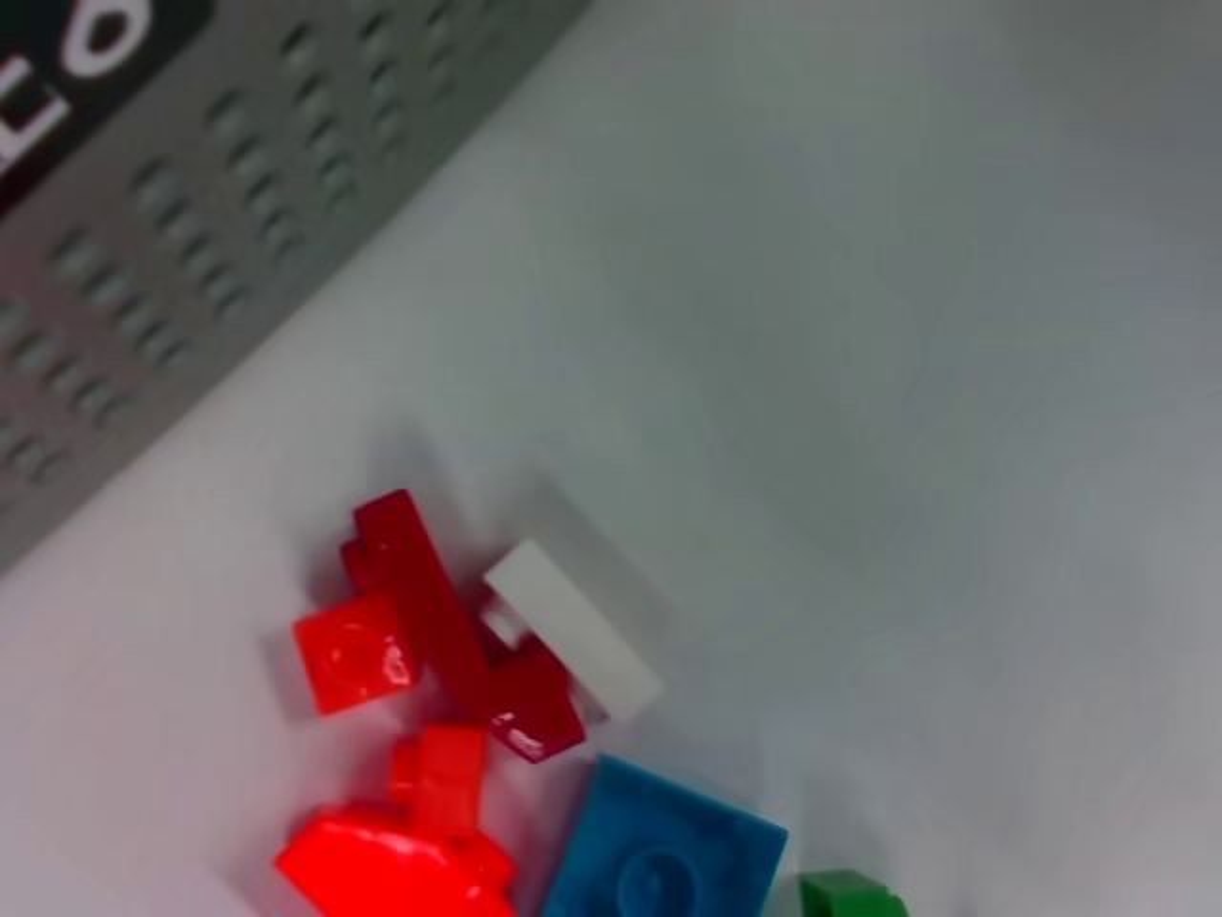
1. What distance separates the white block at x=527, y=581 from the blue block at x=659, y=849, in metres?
0.046 metres.
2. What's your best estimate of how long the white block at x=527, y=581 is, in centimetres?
3.1 centimetres.
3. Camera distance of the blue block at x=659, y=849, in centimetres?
18.2 centimetres.
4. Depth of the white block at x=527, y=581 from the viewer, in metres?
0.180 metres.
